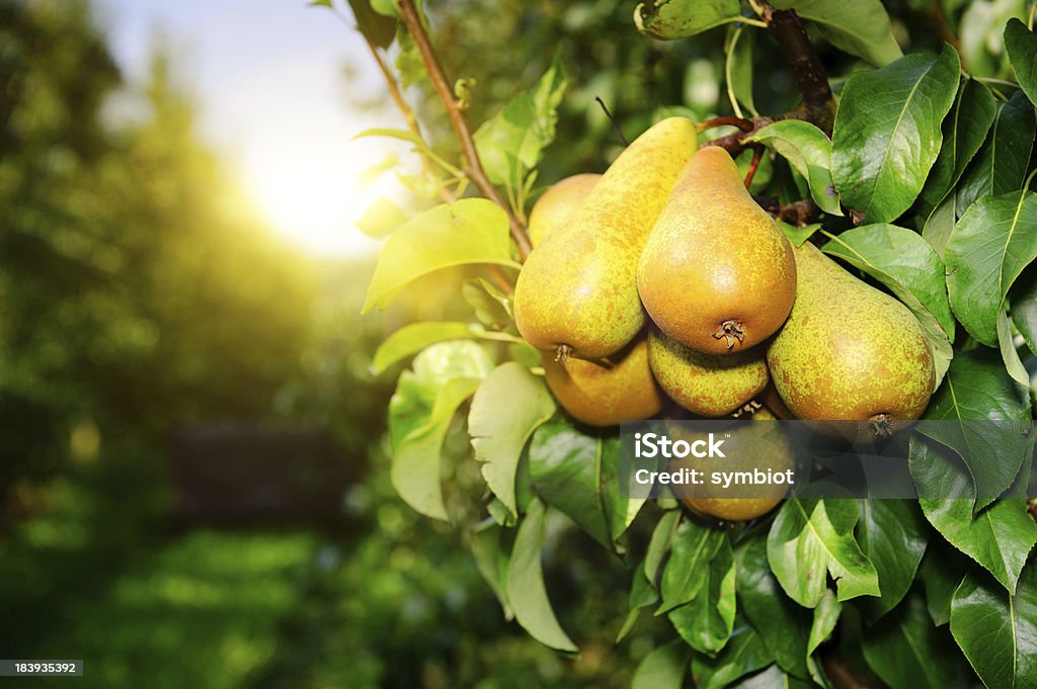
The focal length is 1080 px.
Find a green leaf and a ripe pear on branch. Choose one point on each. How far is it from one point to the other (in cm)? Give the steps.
Green leaf: pixel (892, 133), depth ≈ 44.0 cm
Ripe pear on branch: pixel (602, 252), depth ≈ 42.6 cm
Gap across the image ≈ 12.9 cm
Depth gap = 44.0 - 42.6 = 1.4 cm
Straight-line distance = sqrt(gap across the image^2 + depth gap^2) = sqrt(12.9^2 + 1.4^2) = 13.0 cm
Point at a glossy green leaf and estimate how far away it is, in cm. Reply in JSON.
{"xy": [430, 418], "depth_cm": 55.2}
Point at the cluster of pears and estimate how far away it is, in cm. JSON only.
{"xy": [704, 300], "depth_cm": 40.1}
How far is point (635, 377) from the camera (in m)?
0.463
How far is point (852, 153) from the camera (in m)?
0.439
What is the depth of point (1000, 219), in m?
0.423
